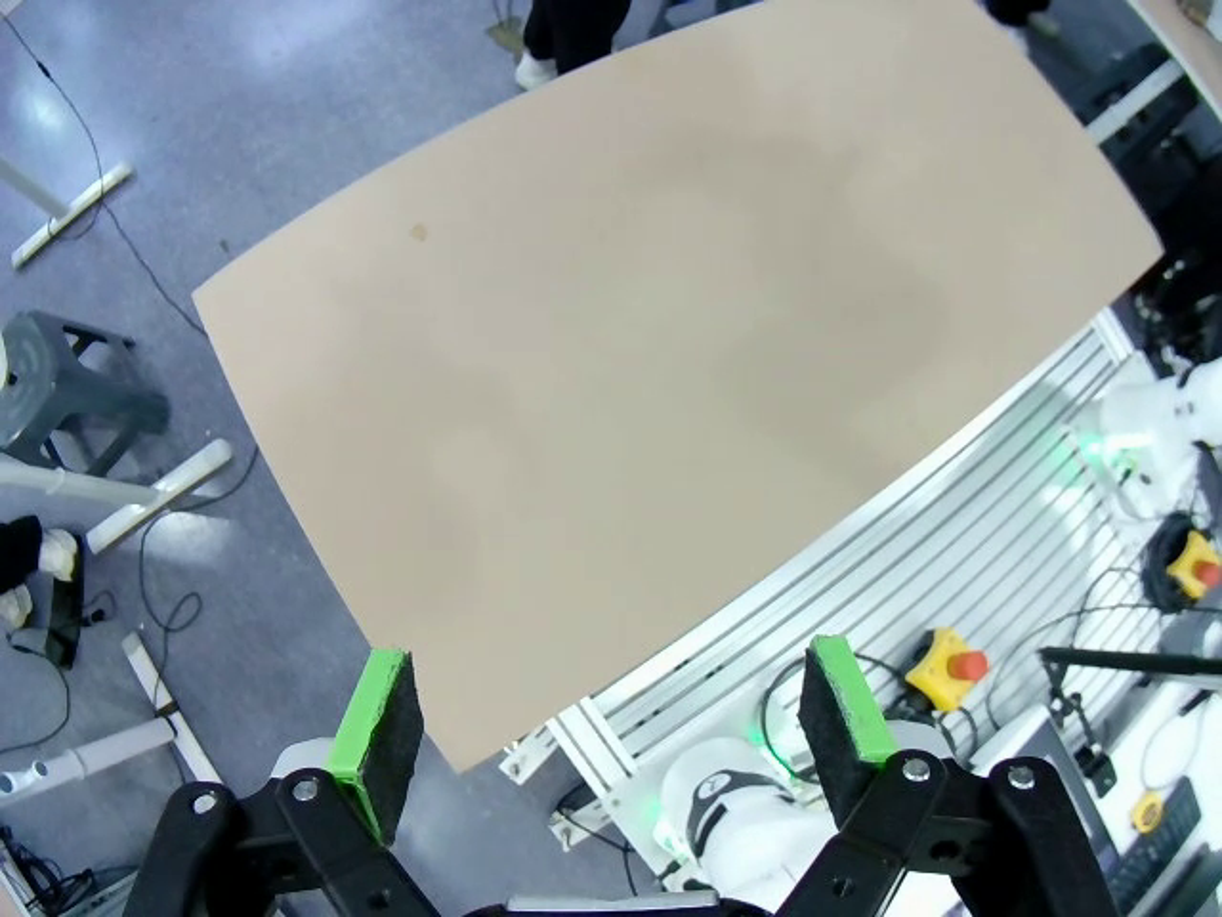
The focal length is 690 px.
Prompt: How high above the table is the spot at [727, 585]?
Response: 0.000 metres

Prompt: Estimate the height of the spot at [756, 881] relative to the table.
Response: 0.144 metres

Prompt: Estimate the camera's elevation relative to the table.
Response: 0.665 metres

